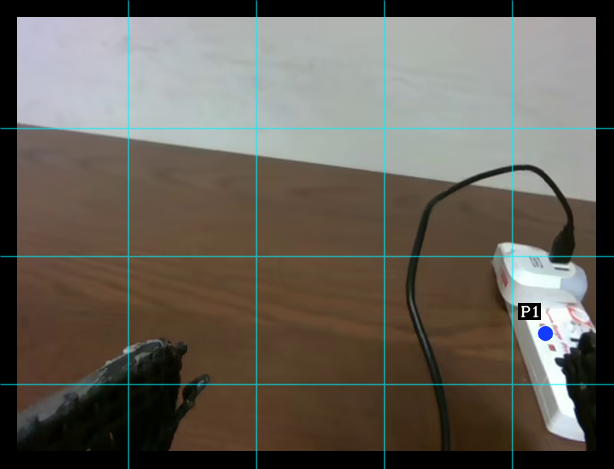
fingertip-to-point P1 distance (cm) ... 26.6
